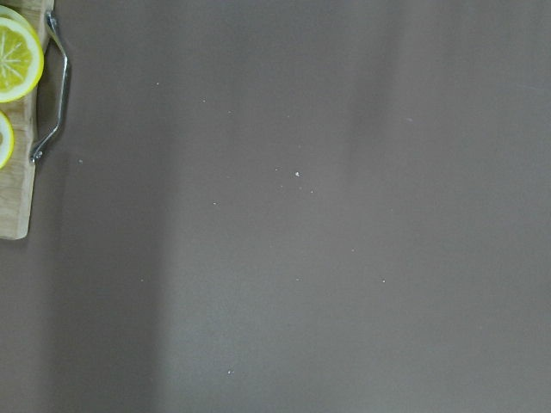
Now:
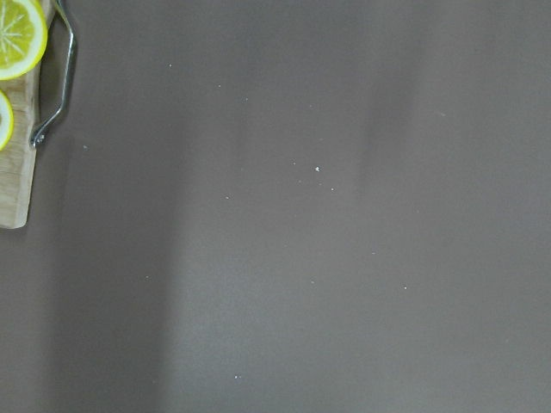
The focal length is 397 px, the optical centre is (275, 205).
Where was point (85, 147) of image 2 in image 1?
[81, 161]
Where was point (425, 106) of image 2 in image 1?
[394, 113]
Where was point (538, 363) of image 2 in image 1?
[512, 348]
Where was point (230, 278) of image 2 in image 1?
[220, 278]
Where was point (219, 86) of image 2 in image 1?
[203, 101]
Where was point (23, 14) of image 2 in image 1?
[21, 42]
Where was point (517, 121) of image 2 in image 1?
[479, 124]
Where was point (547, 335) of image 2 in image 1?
[519, 321]
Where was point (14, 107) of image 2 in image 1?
[14, 126]
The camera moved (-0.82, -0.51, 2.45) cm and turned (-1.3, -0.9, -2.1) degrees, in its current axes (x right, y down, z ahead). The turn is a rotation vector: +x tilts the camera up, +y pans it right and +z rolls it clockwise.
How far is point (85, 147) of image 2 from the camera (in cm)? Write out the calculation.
In image 1: (81, 161)
Lens distortion: small
Corrected for the turn = (81, 161) rotated by (1.3, 0.9, 2.1) degrees = (90, 145)
Parallax in x = 90 − 85 = 5 px, too small to triangulate
Estimated depth ≈ 29.9 cm
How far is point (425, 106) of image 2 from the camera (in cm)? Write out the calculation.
In image 1: (394, 113)
Lens distortion: small
Corrected for the turn = (394, 113) rotated by (1.3, 0.9, 2.1) degrees = (405, 108)
Parallax in x = 405 − 425 = -20 px
Pixels from centre = 405 − 275 = 130 px
Depth = (focal length × move right − pixels from centre × move ahead) / parallax = (397 × (-0.82) − 130 × 2.45) / (-20) = (-325.54 − 318.5) / (-20) = -644.04 / (-20) = 32.2 cm
